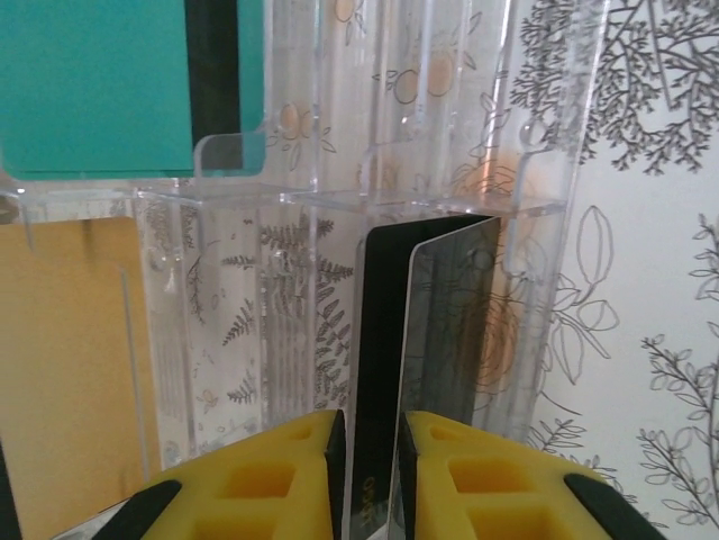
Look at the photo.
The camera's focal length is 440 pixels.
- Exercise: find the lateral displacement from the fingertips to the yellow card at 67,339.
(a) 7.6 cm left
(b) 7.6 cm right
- a
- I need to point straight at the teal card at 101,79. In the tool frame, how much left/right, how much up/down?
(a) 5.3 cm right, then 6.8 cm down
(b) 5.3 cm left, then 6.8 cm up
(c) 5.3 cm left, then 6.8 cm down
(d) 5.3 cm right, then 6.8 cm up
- b
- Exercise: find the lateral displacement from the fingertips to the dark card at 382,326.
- 0.2 cm right
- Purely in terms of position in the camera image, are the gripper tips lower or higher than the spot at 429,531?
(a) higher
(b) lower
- a
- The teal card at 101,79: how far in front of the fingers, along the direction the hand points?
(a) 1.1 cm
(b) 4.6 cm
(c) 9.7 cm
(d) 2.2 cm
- d
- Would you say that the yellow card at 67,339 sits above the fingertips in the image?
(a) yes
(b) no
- a
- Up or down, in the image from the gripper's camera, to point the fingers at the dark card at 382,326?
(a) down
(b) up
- b
